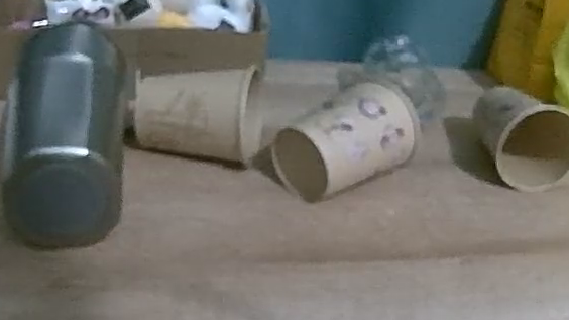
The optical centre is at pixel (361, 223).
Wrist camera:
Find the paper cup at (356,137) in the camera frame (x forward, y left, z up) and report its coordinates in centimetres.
[40.3, 0.2, 4.4]
